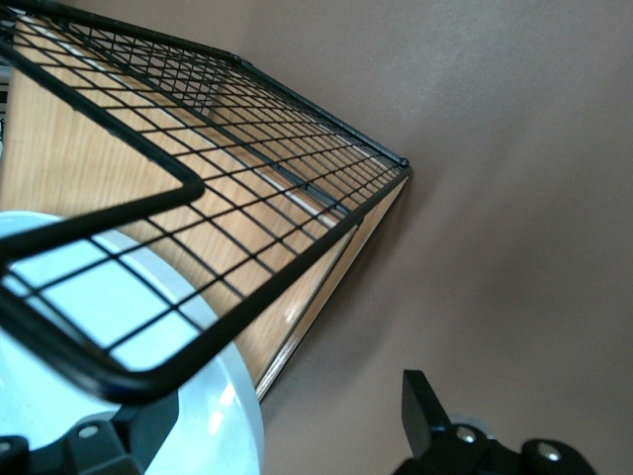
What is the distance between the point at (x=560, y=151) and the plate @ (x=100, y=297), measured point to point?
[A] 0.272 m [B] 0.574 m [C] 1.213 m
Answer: [A]
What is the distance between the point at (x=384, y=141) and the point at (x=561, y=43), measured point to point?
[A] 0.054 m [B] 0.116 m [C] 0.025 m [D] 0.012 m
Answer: [B]
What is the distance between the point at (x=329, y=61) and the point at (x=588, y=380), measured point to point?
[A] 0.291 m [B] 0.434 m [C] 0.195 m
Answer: [A]
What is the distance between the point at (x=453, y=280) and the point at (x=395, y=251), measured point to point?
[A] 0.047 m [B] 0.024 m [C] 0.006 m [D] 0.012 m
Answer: [A]
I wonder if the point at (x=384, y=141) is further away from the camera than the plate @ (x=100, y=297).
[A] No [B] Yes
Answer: [B]
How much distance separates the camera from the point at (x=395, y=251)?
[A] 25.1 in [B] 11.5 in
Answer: [B]
